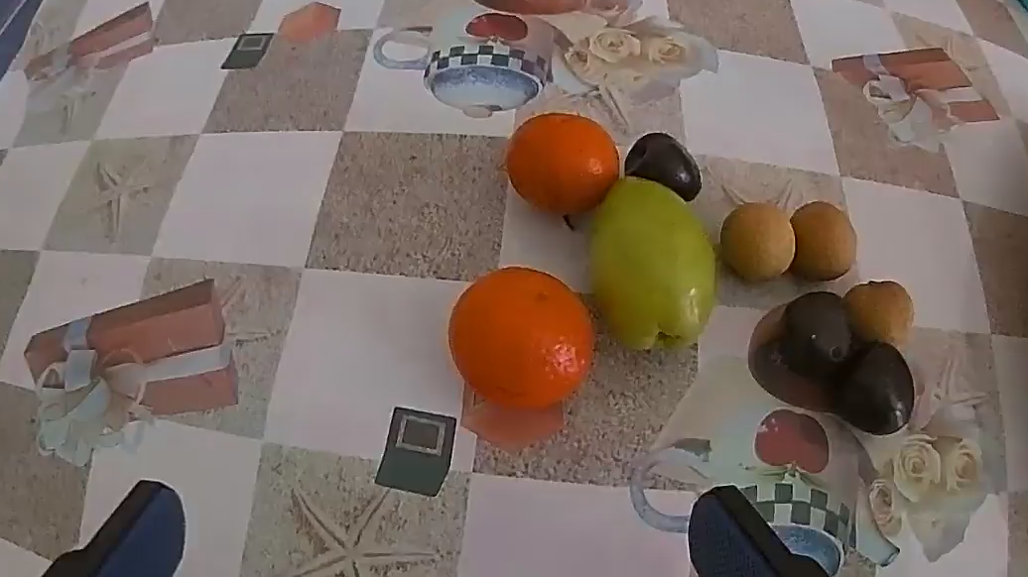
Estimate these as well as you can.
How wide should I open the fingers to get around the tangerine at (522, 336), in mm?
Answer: 40 millimetres.
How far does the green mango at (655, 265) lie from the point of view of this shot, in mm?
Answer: 159 millimetres.
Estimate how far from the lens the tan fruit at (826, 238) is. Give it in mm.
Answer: 170 millimetres.
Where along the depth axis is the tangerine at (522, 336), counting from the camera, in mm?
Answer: 158 millimetres.
